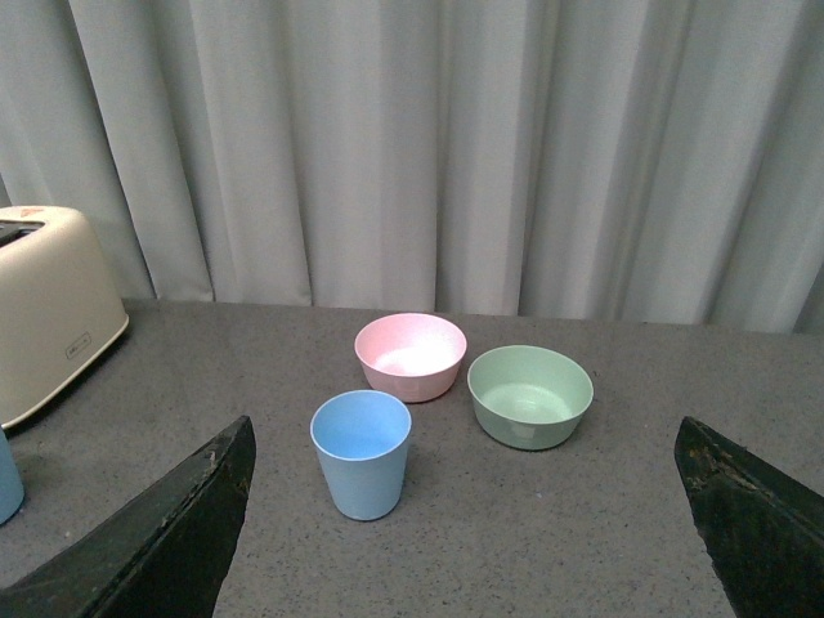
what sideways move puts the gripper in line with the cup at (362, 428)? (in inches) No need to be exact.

Compared with the fingertips, the cup at (362, 428) sits off to the side by 2 inches to the left.

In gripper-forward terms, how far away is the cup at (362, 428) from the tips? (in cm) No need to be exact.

Along the tool axis, the cup at (362, 428) sits beyond the tool tip by 25 centimetres.

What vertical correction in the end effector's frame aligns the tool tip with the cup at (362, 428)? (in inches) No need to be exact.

In the gripper frame, the vertical correction needed to align with the cup at (362, 428) is 9 inches down.

